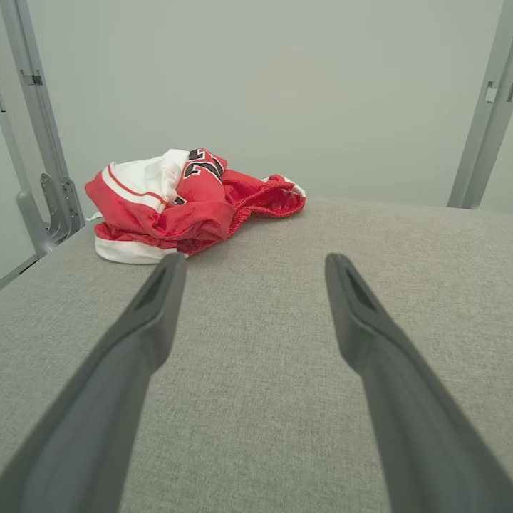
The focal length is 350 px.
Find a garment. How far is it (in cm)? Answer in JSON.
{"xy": [149, 200], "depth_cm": 32.3}
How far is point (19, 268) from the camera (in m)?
0.801
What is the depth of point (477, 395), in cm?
21.6
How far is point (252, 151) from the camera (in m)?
0.752
